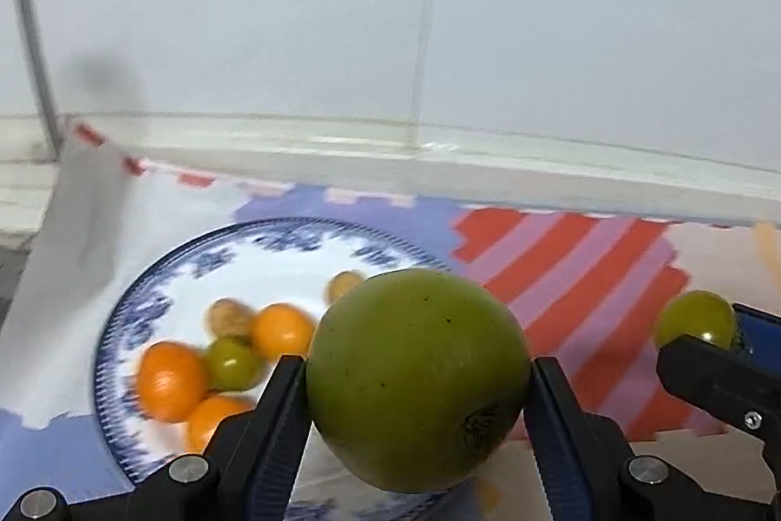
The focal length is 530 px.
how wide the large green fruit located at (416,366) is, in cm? roughly 4.5 centimetres
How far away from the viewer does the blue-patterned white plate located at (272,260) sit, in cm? roughly 32.9 centimetres
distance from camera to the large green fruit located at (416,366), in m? roughly 0.096 metres
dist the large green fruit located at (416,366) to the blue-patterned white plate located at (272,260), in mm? roughly 250 millimetres
